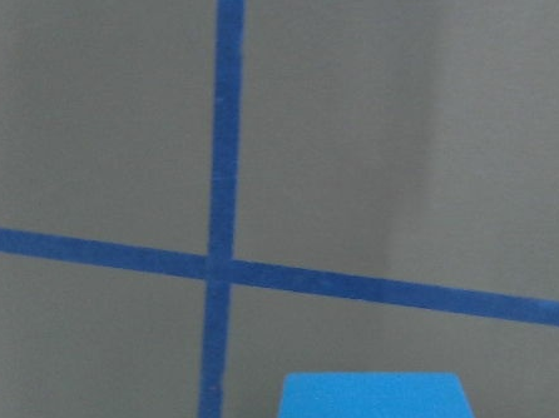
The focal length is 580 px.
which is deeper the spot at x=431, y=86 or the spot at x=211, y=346 the spot at x=211, y=346
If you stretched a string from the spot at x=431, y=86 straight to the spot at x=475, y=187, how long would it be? about 40 millimetres
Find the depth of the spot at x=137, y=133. about 222 millimetres
